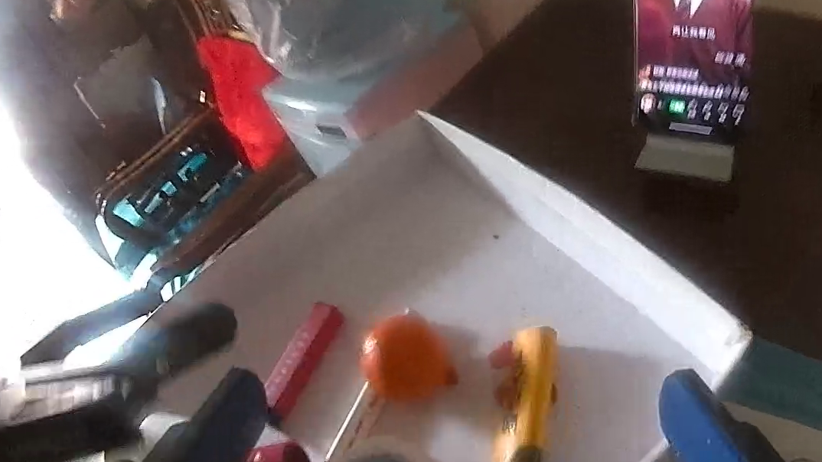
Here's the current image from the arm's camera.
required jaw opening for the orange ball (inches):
1.6
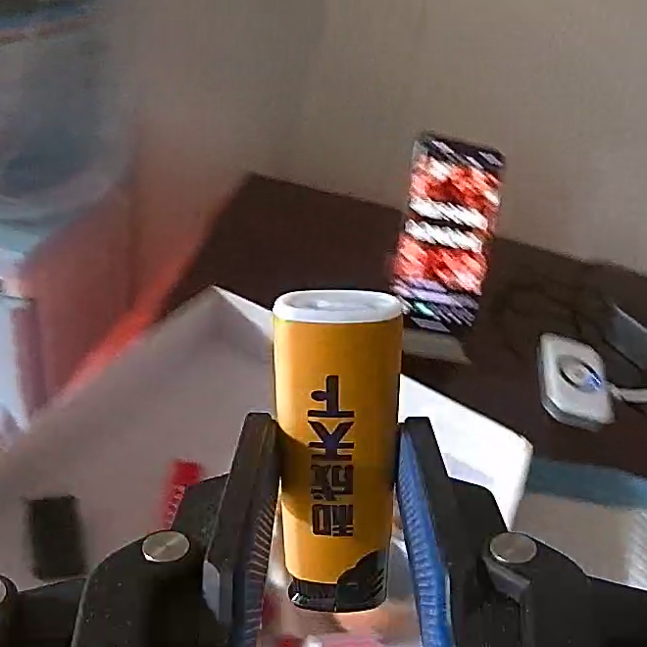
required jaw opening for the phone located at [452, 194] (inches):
2.9
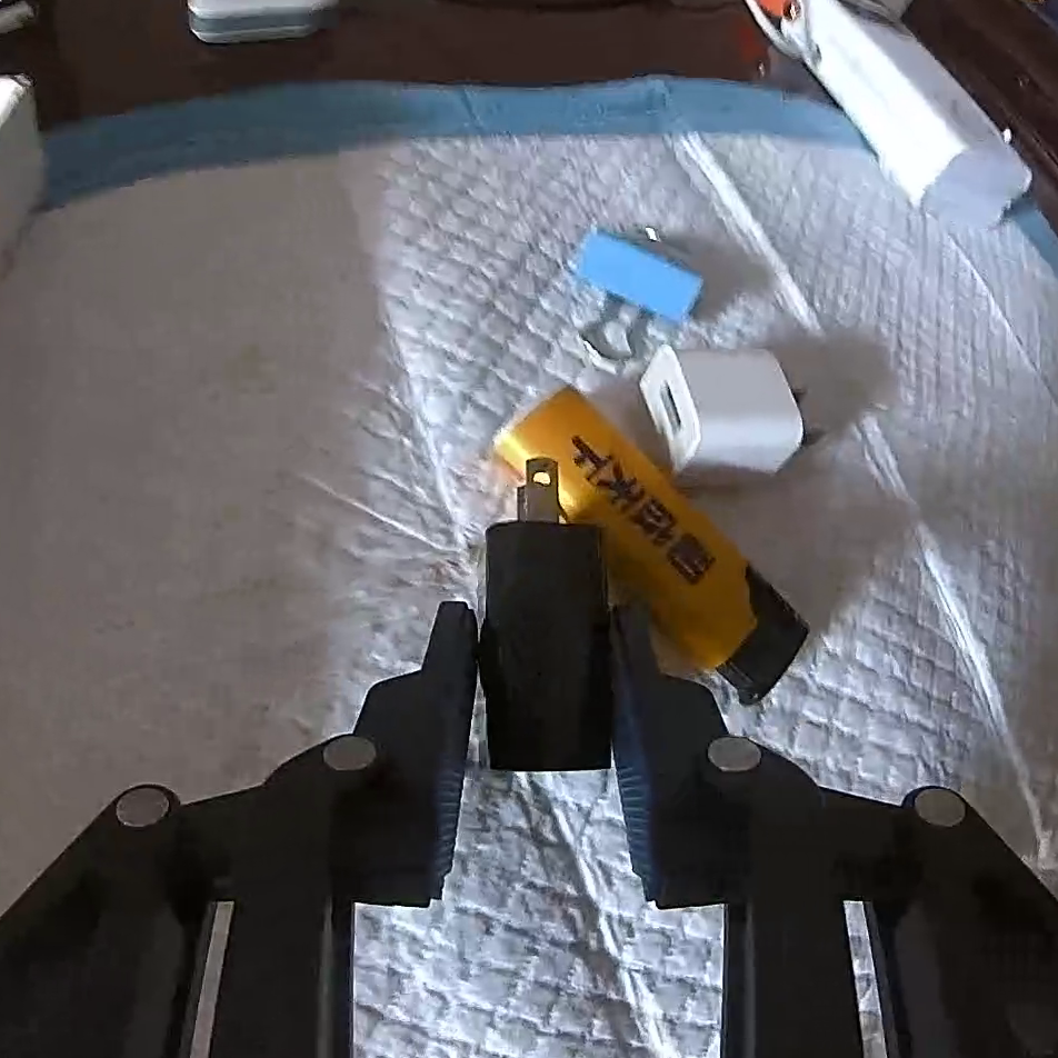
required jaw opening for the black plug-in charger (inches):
0.8
